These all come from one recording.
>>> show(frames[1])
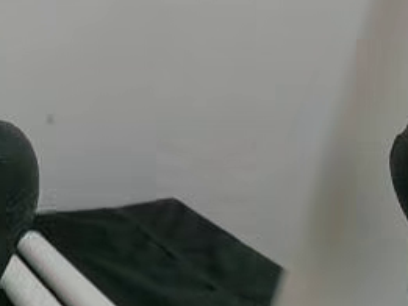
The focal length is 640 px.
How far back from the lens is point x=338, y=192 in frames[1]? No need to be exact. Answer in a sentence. Point x=338, y=192 in frames[1] sits 118 mm from the camera.
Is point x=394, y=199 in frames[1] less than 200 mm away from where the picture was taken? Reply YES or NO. YES.
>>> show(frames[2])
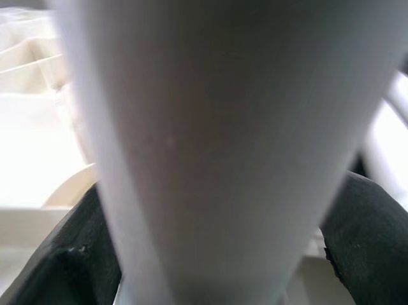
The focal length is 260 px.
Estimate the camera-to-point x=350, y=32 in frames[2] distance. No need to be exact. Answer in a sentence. The camera sees point x=350, y=32 in frames[2] at a depth of 61 mm.
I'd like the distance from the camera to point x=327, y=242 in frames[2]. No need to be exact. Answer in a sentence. In camera coordinates, point x=327, y=242 in frames[2] has a depth of 76 mm.
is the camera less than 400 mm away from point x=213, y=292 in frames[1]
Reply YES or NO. NO.
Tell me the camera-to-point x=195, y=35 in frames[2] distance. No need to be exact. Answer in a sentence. Measured from the camera, point x=195, y=35 in frames[2] is 66 mm away.
